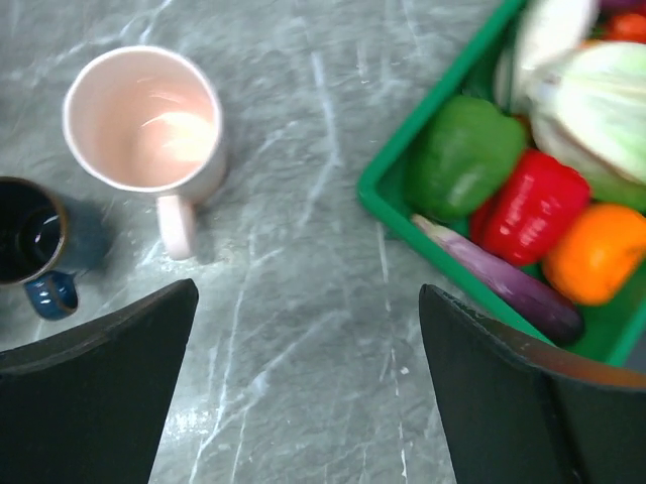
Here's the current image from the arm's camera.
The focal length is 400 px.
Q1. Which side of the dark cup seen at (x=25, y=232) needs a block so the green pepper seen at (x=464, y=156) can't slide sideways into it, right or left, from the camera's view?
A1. Right

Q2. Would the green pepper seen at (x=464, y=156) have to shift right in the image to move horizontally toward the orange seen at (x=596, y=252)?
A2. Yes

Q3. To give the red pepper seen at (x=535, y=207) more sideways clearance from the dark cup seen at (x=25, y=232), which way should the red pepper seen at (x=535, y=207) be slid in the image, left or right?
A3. Right

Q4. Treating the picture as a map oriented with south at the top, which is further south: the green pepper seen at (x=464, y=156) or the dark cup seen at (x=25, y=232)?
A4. The green pepper

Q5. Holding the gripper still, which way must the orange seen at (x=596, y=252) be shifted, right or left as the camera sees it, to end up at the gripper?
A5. Left

